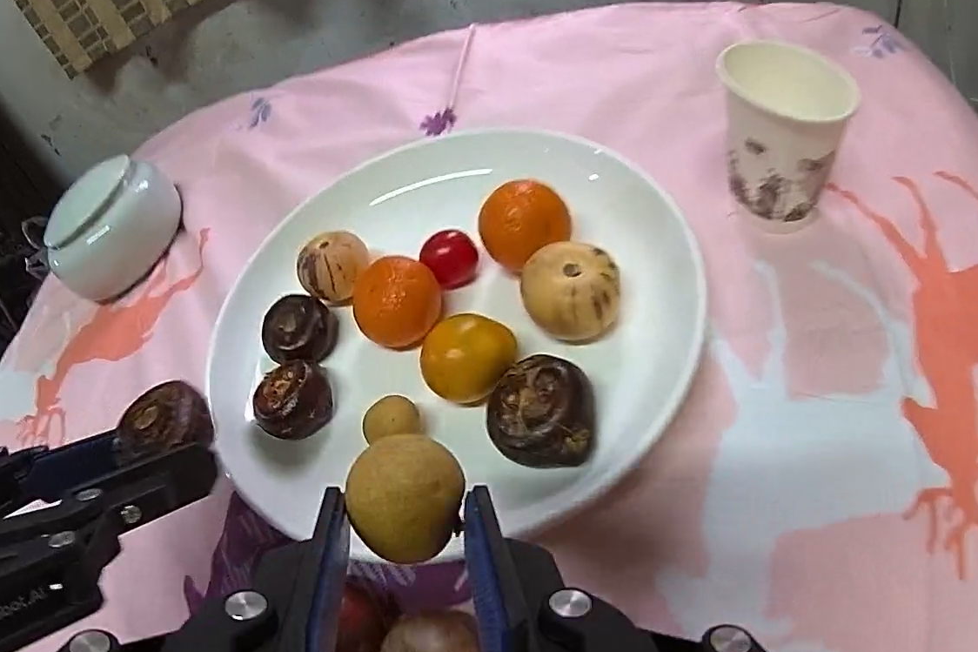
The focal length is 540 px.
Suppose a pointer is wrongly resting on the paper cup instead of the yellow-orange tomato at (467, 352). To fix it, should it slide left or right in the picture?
left
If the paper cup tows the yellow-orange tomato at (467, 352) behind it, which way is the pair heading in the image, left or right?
right
